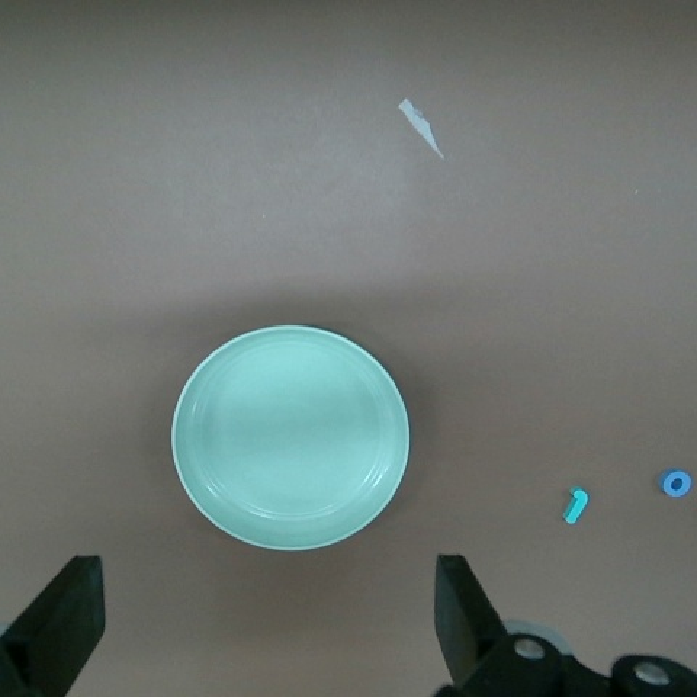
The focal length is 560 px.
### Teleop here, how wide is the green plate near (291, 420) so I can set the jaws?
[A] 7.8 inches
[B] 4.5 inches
[A]

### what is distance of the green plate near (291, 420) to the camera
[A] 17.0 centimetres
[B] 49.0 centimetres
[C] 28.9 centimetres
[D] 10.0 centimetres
[B]

